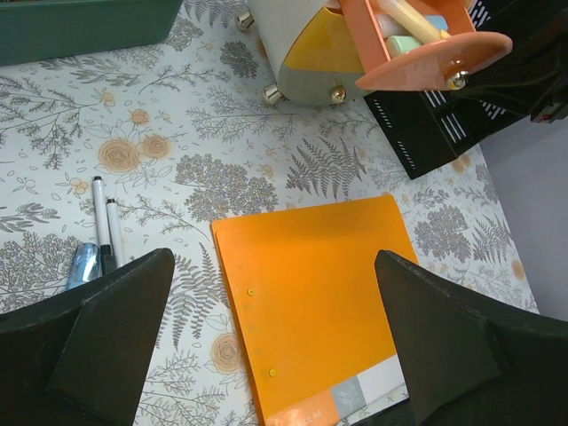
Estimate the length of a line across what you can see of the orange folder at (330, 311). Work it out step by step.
Real size ≈ 21.2 cm
Edges: (305, 209), (347, 378)
Size in the image = √((347 - 305)² + (378 - 209)²) = 174 px
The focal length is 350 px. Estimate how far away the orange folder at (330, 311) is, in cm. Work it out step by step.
Depth = focal length · real size / size in the image = 350 · 21.2 / 174 = 42.6 cm
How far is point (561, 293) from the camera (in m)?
0.673
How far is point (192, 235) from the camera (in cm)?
38.0
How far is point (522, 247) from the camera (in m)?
0.720
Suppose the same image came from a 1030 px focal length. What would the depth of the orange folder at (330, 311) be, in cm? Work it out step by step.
Depth = focal length · real size / size in the image = 1030 · 21.2 / 174 = 125.5 cm
